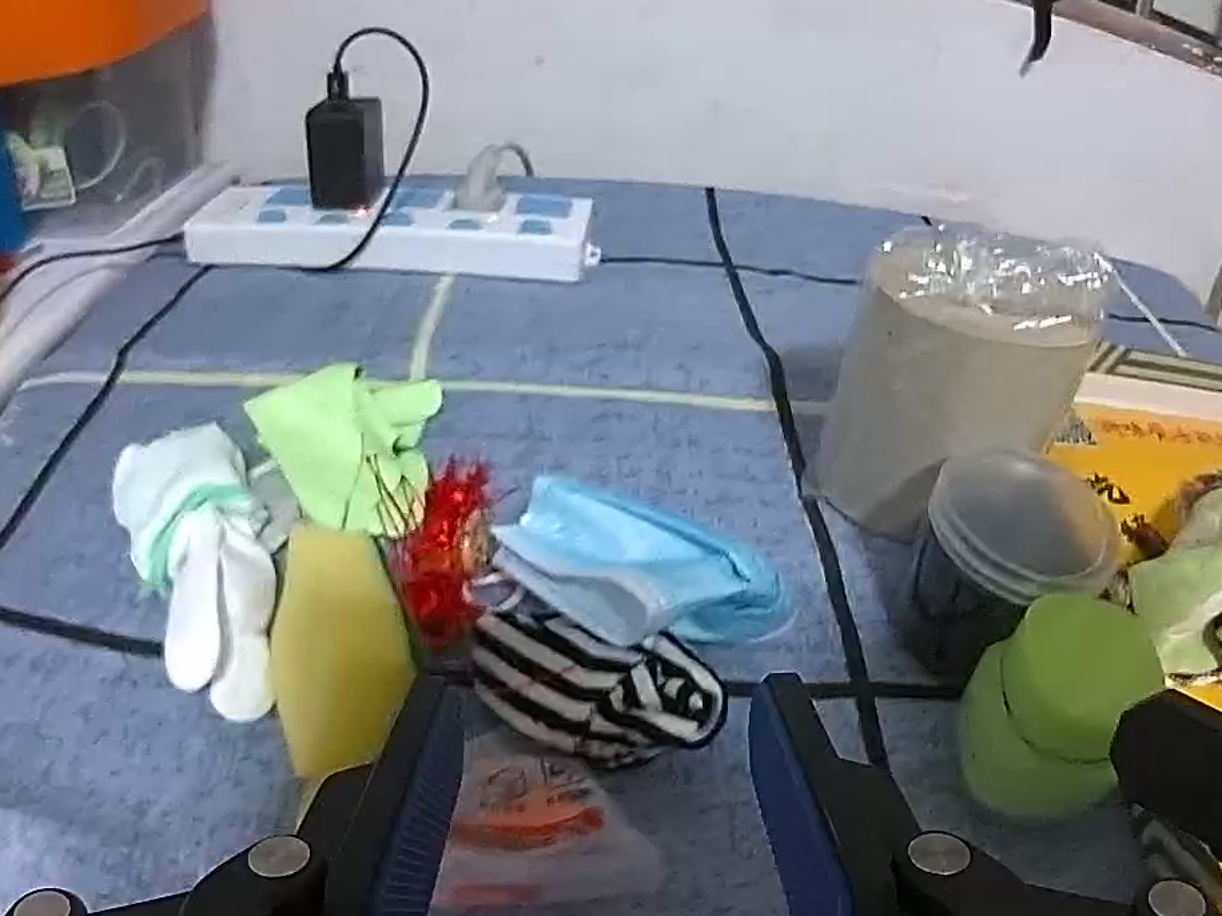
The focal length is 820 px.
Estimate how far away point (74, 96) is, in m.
0.467
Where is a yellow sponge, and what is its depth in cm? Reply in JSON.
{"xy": [338, 654], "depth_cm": 19.6}
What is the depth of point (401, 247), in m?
0.462
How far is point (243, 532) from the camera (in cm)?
27.1
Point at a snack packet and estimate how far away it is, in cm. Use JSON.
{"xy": [536, 815], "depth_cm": 20.8}
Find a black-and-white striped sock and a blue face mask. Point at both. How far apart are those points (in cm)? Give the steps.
Black-and-white striped sock: pixel (596, 695), depth ≈ 22.5 cm
Blue face mask: pixel (643, 561), depth ≈ 23.9 cm
Offset across the image ≈ 3.9 cm
Depth offset = 23.9 - 22.5 = 1.4 cm
Total distance = sqrt(offset across the image^2 + depth offset^2) = sqrt(3.9^2 + 1.4^2) = 4.1 cm
